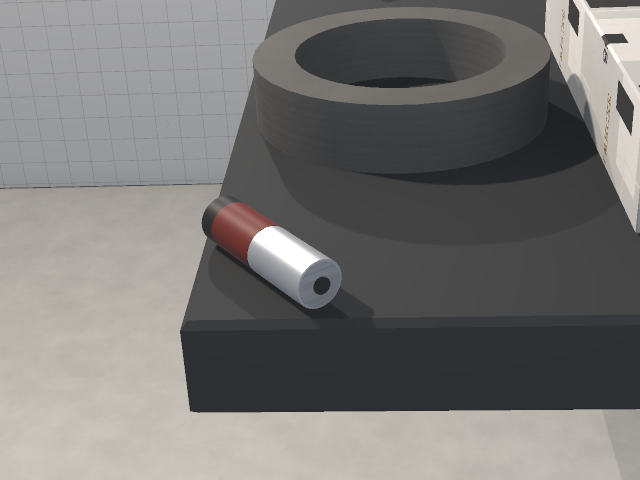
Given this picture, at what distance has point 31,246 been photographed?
7.021 ft

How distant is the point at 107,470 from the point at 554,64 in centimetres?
122.4

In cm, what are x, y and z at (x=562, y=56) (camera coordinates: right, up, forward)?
(9.5, 7.2, 43.9)

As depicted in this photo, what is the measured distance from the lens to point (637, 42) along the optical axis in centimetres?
35.5

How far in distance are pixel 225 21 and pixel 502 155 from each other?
1.858 m

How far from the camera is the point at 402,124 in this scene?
0.360 meters

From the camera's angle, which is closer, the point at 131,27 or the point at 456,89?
the point at 456,89

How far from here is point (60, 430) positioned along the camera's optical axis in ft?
5.351

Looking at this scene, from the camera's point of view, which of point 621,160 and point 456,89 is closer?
point 621,160

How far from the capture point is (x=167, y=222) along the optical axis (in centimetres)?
220.2

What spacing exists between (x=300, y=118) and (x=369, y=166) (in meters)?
0.028

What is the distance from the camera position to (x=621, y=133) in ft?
1.109

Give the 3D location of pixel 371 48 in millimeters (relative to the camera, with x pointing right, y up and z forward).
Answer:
(20, 75, 441)

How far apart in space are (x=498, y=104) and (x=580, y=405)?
0.365 feet

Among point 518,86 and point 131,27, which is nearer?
point 518,86

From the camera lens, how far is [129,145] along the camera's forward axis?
231.0 cm

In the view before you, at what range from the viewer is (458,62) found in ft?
1.429
